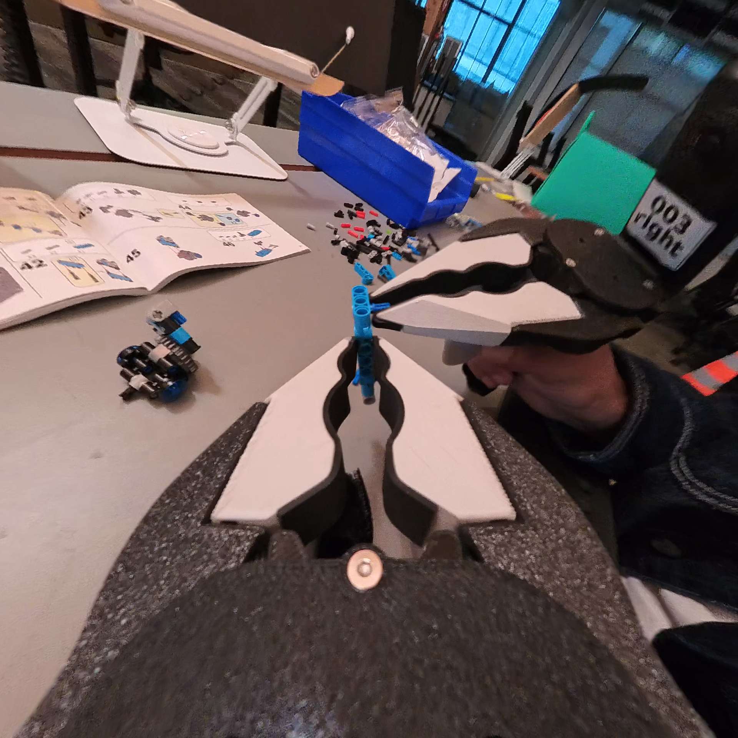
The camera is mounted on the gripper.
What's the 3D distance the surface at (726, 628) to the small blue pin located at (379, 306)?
0.259 m.
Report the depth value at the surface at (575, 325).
0.150 m.
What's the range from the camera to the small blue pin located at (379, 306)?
0.152 m.
